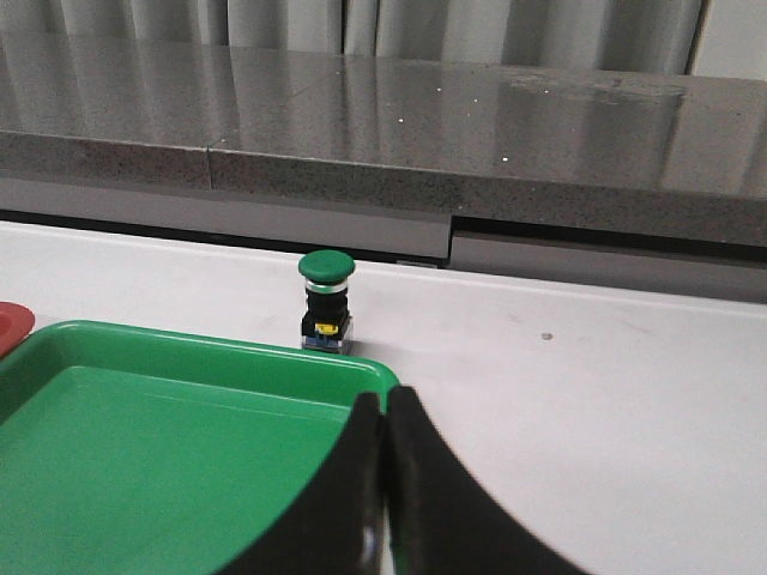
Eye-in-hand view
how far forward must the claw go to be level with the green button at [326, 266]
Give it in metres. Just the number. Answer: 0.269
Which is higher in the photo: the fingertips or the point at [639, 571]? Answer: the fingertips
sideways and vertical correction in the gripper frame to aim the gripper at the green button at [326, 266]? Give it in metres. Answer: left by 0.040; down by 0.062
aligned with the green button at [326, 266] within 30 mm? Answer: nope
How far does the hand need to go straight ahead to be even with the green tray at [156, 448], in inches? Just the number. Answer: 7.4
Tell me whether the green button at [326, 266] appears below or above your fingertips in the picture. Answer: above
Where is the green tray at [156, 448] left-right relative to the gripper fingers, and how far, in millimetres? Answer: left by 134
